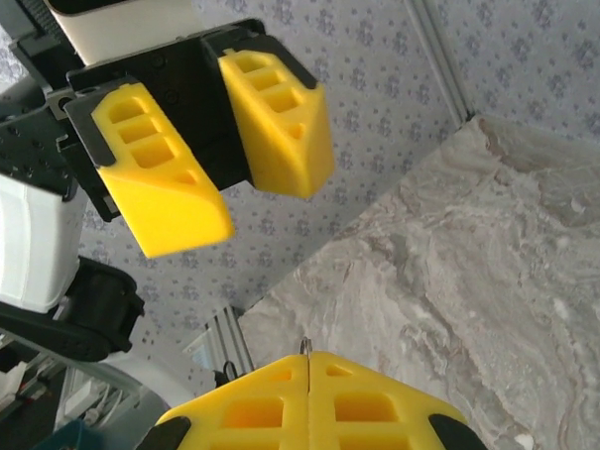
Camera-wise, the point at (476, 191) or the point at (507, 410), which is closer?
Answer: the point at (507, 410)
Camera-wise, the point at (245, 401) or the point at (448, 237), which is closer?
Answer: the point at (245, 401)
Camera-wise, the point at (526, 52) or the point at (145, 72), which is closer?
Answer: the point at (145, 72)
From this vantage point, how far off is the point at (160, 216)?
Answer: approx. 113 millimetres
